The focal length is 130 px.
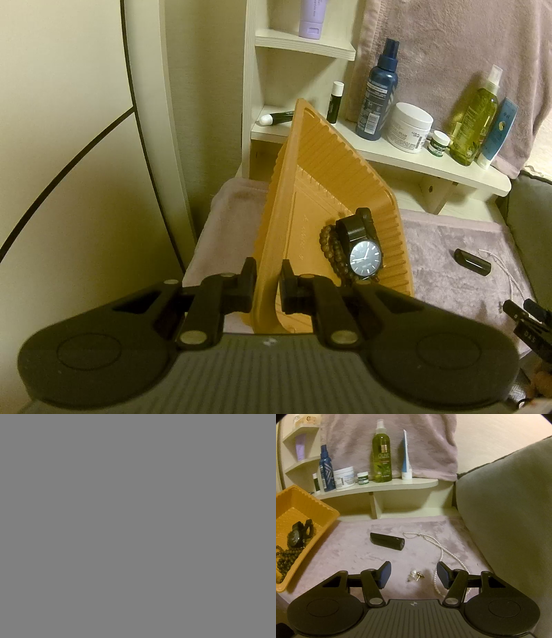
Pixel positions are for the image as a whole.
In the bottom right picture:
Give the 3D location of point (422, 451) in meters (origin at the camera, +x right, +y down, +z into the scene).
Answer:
(0.027, -0.224, 0.305)

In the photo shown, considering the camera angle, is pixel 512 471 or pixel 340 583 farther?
pixel 512 471

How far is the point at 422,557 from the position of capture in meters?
0.224

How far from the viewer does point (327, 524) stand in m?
0.271

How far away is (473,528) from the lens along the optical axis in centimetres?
24.9

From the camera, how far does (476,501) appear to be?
23.0cm

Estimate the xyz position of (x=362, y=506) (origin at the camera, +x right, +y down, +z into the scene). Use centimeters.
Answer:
(-17.0, -8.9, 41.0)

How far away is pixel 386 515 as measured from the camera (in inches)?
14.85

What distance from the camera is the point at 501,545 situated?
16.6 centimetres

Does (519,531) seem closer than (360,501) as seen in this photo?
Yes

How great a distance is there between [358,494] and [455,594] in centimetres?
41.4

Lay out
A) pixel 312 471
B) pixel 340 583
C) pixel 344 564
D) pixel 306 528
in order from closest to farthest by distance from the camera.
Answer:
pixel 340 583, pixel 344 564, pixel 306 528, pixel 312 471

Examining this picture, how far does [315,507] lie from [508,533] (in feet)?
1.500

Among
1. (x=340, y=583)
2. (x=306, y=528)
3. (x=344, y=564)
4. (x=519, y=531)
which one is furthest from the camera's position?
(x=306, y=528)

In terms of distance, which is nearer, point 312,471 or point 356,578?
point 356,578

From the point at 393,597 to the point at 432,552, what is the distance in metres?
0.111

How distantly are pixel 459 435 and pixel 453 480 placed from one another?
162 millimetres

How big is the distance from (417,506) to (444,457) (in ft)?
0.593

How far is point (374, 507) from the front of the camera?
0.324 metres

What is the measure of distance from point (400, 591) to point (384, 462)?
29.1 cm

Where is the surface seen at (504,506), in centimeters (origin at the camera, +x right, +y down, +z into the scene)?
(14.0, -4.1, 15.9)

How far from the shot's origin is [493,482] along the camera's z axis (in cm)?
18.2

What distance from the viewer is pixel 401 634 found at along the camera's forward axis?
0.119 ft
